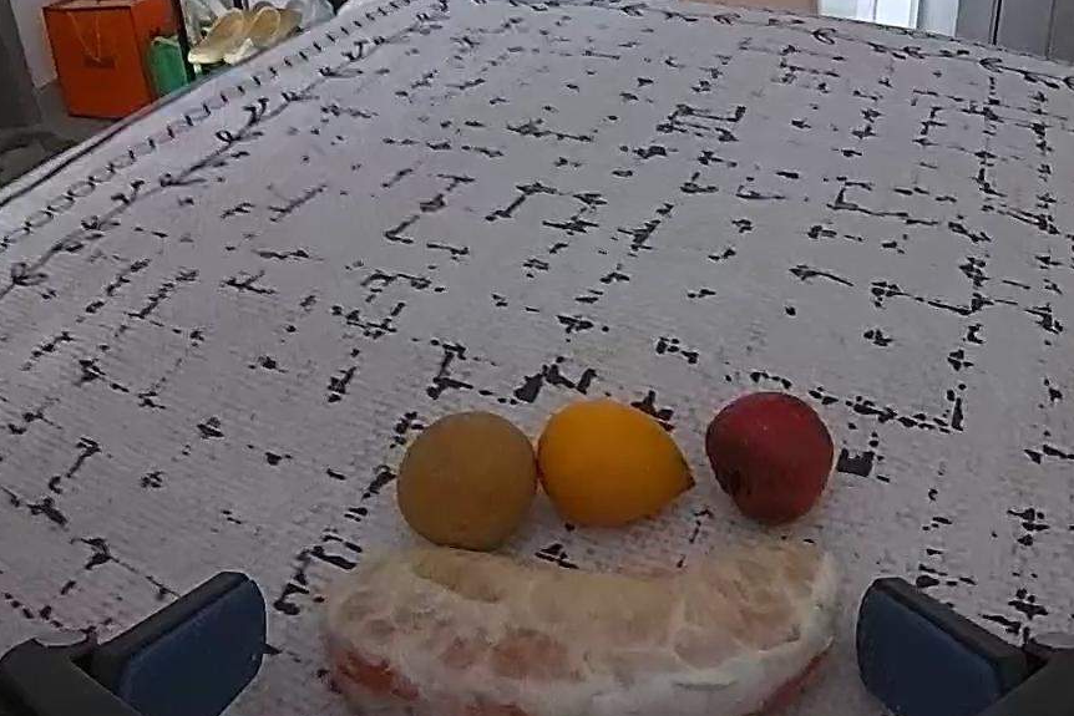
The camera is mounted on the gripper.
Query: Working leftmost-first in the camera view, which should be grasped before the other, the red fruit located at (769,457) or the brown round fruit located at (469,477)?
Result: the brown round fruit
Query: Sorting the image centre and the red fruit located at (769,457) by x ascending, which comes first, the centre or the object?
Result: the centre
